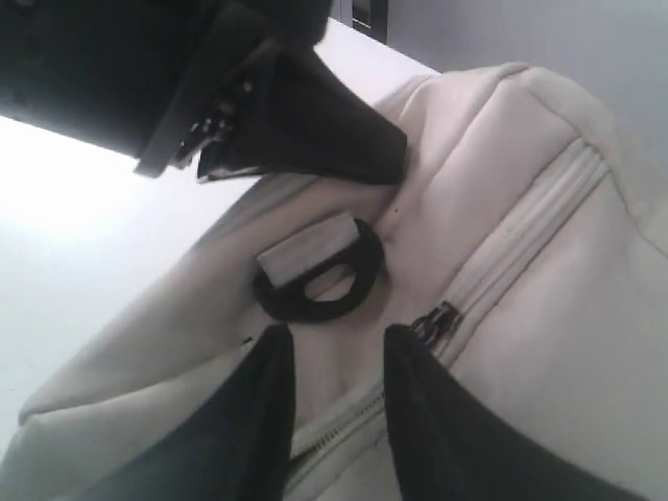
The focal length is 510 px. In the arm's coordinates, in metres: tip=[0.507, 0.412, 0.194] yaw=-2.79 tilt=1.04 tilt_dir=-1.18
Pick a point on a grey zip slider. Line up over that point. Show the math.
Grey zip slider: pixel (437, 325)
Going straight down, the gripper lands at: (337, 435)
Gap right in the picture ≈ 0.034 m
Gap up in the picture ≈ 0.031 m
Picture right, in the arm's axes = (cos(yaw), sin(yaw)) = (cos(-2.79), sin(-2.79)) = (-0.939, -0.344)
Picture up, in the arm's axes = (-sin(yaw), cos(yaw)) = (0.344, -0.939)
Move = gap right × picture right + gap up × picture up = 0.034 × (-0.939, -0.344) + 0.031 × (0.344, -0.939) = (-0.021, -0.041) m
New position = tip + move = (0.507, 0.412) + (-0.021, -0.041) = (0.486, 0.371) m
Length of the move = √((-0.021)² + (-0.041)²) = 0.046 m
Lined up to begin with (within 0.02 m)? 0.046 ≥ 0.02, so no
